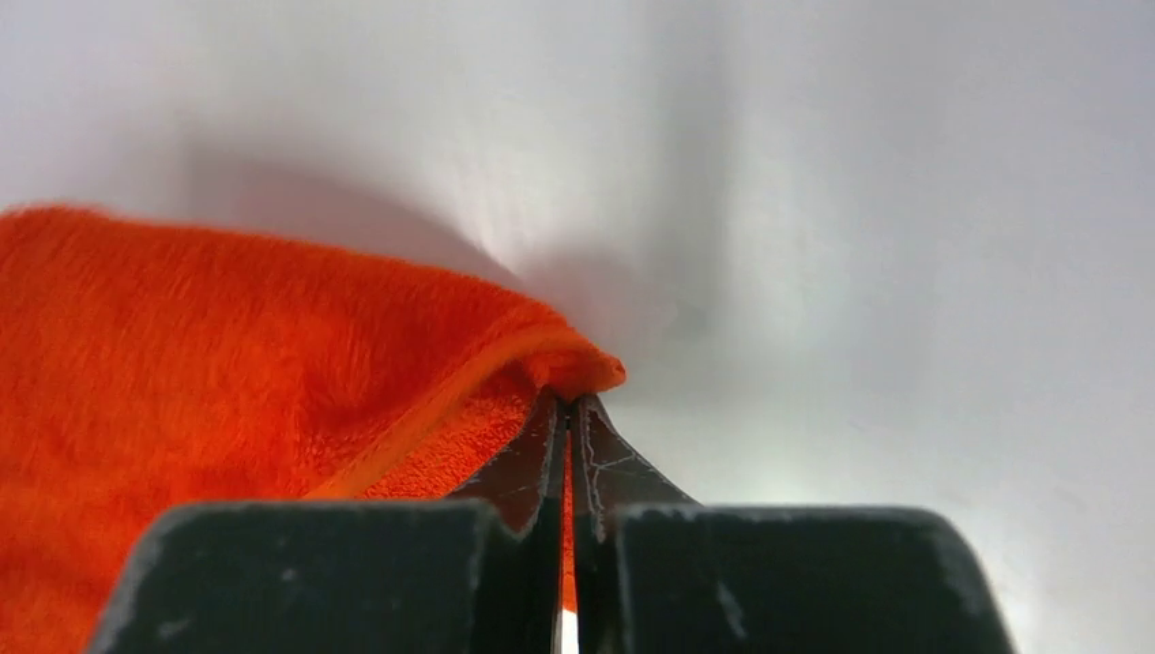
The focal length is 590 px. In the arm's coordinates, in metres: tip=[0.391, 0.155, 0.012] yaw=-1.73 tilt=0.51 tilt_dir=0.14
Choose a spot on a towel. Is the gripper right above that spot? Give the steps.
Towel: pixel (204, 368)
Where the gripper would land: (572, 383)
Error right in the picture ≈ -0.093 m
Error up in the picture ≈ 0.006 m
Picture right, in the arm's axes = (cos(yaw), sin(yaw)) = (cos(-1.73), sin(-1.73)) = (-0.159, -0.987)
Picture up, in the arm's axes = (-sin(yaw), cos(yaw)) = (0.987, -0.159)
Move = error right × picture right + error up × picture up = -0.093 × (-0.159, -0.987) + 0.006 × (0.987, -0.159) = (0.021, 0.091) m
Goal = tip + move = (0.391, 0.155) + (0.021, 0.091) = (0.412, 0.246) m
Distance to move = √(0.021² + 0.091²) = 0.093 m
Lined up (within 0.02 m)? 0.093 ≥ 0.02, so no
